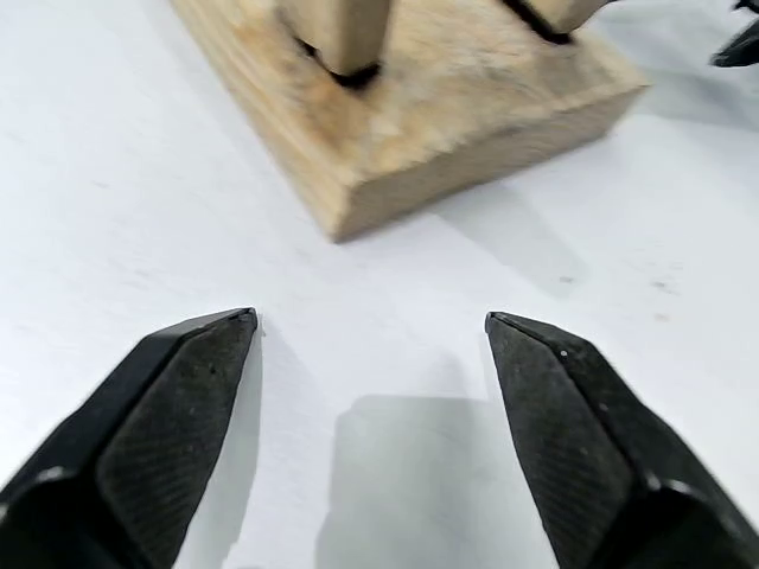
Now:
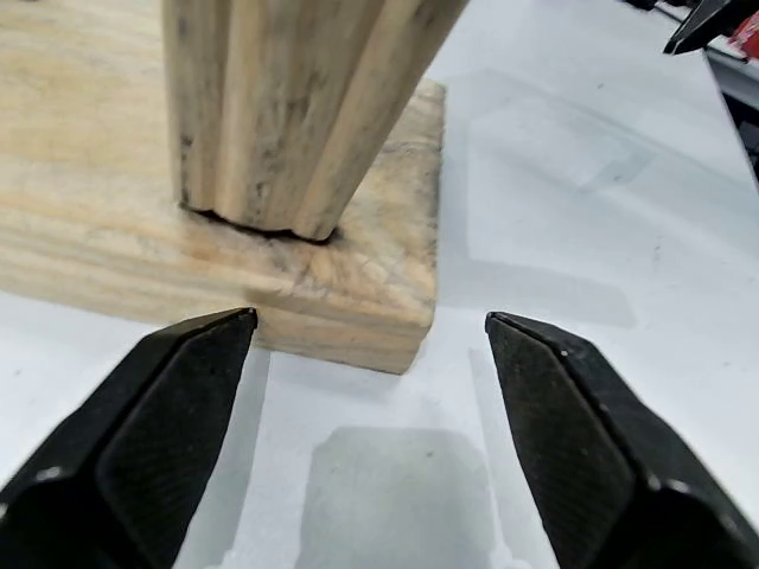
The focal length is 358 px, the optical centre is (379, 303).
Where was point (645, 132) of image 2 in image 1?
out of view
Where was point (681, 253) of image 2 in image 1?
out of view
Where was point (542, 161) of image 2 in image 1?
[684, 64]
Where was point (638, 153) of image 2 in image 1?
out of view
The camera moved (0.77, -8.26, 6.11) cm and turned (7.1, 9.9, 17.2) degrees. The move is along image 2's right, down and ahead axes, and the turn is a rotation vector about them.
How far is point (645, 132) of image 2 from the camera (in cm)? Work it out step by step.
In image 1: out of view, so can't triangulate
Estimated depth ~ 26.4 cm
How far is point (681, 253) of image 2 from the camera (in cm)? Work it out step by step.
In image 1: out of view, so can't triangulate
Estimated depth ~ 18.3 cm
